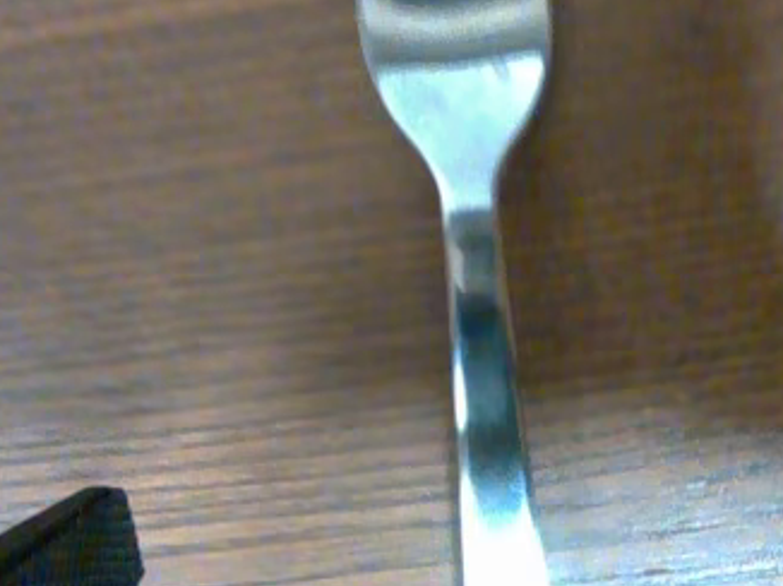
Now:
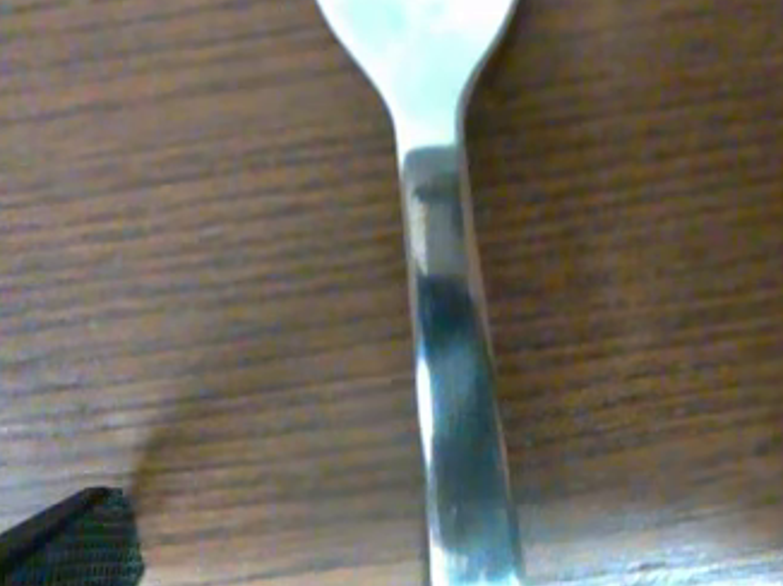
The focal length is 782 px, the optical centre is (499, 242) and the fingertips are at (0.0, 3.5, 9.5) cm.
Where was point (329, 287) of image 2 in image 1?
[378, 327]
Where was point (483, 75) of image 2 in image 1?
[514, 150]
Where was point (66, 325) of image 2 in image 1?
[157, 357]
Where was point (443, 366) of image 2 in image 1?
[475, 367]
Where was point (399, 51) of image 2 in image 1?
[444, 130]
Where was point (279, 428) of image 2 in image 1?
[335, 448]
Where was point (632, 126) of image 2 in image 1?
[639, 194]
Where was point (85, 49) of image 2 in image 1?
[179, 126]
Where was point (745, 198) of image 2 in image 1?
[734, 255]
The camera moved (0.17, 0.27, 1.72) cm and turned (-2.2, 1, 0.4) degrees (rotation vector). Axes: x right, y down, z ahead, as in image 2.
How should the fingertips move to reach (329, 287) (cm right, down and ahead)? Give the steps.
Match in image 1: (378, 327)
Lens distortion: small
Corrected for the turn = (378, 327) rotated by (2.2, -1, -0.4) degrees = (365, 298)
Shift in x = 365 − 329 = 36 px
Pixels from centre = 365 − 499 = -134 px
Depth = (focal length × move right − pixels from centre × move ahead) / shift = (782 × 0.17 − (-134) × 1.72) / 36 = (132.94 − (-230.48)) / 36 = 363.42 / 36 = 10.1 cm
Right of the camera = (x − centre x) × depth / focal length = (329 − 499) × 10.1 / 782 = -2.2 cm
Down from the camera = (y − centre y) × depth / focal length = (287 − 242) × 10.1 / 782 = 0.6 cm
Offset = (right, down, depth) − fingertips = (-2.2, 0.6, 10.1) − (0.0, 3.5, 9.5) = (-2.2, -2.9, 0.6) cm
If I closed now, would that point be between the fingertips? no
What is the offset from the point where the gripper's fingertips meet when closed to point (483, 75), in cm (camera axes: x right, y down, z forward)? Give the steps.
Match in image 1: (514, 150)
Lens distortion: small
Corrected for the turn = (514, 150) rotated by (2.2, -1, -0.4) degrees = (500, 119)
Shift in y = 119 − 75 = 44 px
Pixels from centre = 119 − 242 = -123 px
Depth = (focal length × move down − pixels from centre × move ahead) / shift = (782 × 0.27 − (-123) × 1.72) / 44 = (211.14 − (-211.56)) / 44 = 422.7 / 44 = 9.6 cm
Right of the camera = (x − centre x) × depth / focal length = (483 − 499) × 9.6 / 782 = -0.2 cm
Down from the camera = (y − centre y) × depth / focal length = (75 − 242) × 9.6 / 782 = -2.1 cm
Offset = (right, down, depth) − fingertips = (-0.2, -2.1, 9.6) − (0.0, 3.5, 9.5) = (-0.2, -5.6, 0.1) cm
If I closed now, would that point be between the fingertips? no
